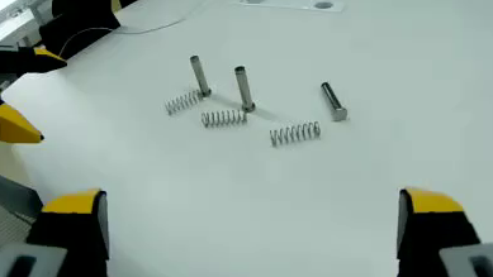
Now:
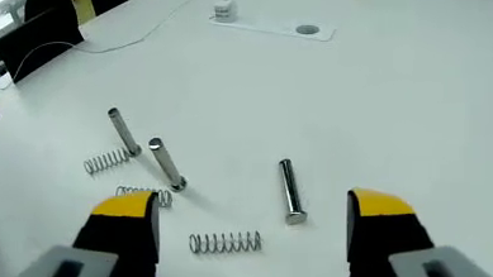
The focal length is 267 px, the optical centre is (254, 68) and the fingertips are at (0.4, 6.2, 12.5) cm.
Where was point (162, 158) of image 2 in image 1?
[242, 83]
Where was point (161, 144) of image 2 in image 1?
[243, 71]
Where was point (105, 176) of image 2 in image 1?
[184, 113]
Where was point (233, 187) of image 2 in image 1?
[291, 104]
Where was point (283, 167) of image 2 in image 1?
[324, 88]
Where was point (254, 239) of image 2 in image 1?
[315, 127]
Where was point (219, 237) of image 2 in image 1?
[291, 128]
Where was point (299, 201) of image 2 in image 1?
[340, 104]
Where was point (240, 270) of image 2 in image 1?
[307, 152]
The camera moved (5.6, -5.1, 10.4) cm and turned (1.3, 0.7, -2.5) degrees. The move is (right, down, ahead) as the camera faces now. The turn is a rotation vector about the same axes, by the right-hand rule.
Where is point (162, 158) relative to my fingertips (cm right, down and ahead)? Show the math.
In image 1: (242, 83)
Lens distortion: too large to triangulate
Depth ≈ 19.2 cm
Right of the camera ≈ -7.2 cm
Down from the camera ≈ 7.1 cm
Offset = (right, down, depth) − fingertips = (-7.2, 7.1, 19.2) − (0.4, 6.2, 12.5) = (-7.6, 0.9, 6.7) cm
Would closing now pinch that exact spot? no
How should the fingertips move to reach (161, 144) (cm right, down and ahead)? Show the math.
In image 1: (243, 71)
Lens distortion: too large to triangulate
Depth ≈ 18.9 cm
Right of the camera ≈ -7.1 cm
Down from the camera ≈ 5.8 cm
Offset = (right, down, depth) − fingertips = (-7.1, 5.8, 18.9) − (0.4, 6.2, 12.5) = (-7.5, -0.4, 6.4) cm
Would closing now pinch that exact spot? no
